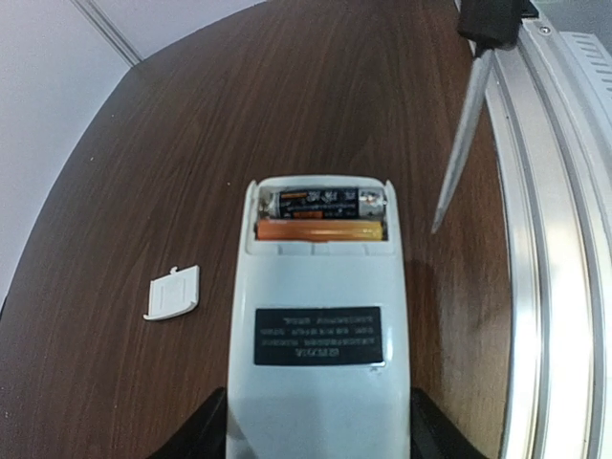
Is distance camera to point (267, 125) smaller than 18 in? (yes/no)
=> yes
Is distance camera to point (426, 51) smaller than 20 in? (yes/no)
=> yes
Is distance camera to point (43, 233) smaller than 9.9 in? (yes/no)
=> no
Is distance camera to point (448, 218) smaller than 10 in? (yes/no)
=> yes
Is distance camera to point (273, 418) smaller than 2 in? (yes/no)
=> no
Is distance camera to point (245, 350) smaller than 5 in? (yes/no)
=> yes
